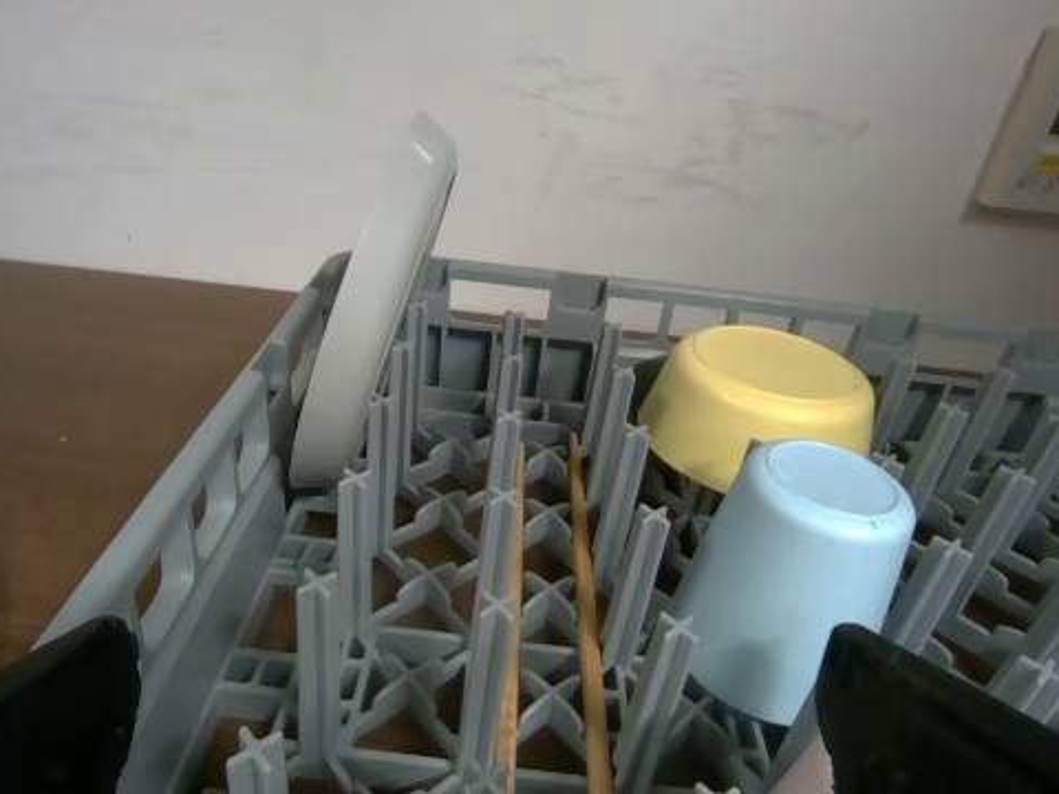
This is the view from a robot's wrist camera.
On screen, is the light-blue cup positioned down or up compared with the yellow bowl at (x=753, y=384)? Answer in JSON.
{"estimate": "down"}
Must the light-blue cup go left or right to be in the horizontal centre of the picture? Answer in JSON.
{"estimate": "left"}
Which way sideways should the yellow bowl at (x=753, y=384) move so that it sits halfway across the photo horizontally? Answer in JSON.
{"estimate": "left"}
